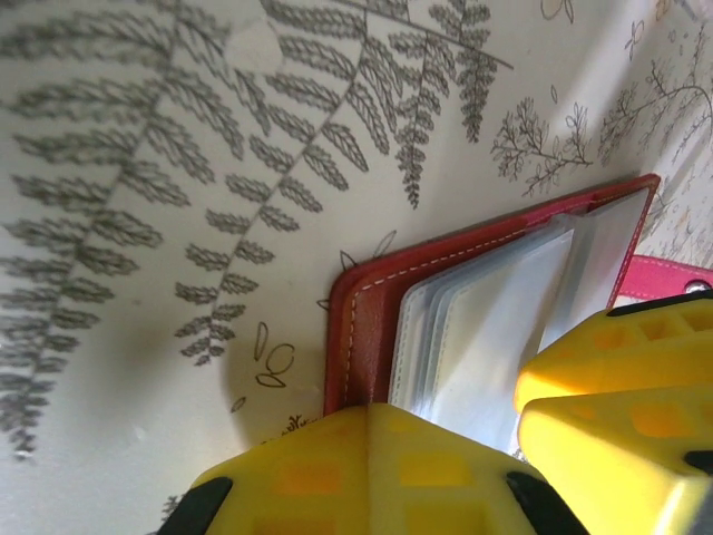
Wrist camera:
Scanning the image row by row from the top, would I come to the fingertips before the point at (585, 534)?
Yes
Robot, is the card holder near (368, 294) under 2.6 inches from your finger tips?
Yes
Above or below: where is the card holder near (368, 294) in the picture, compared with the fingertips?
Above
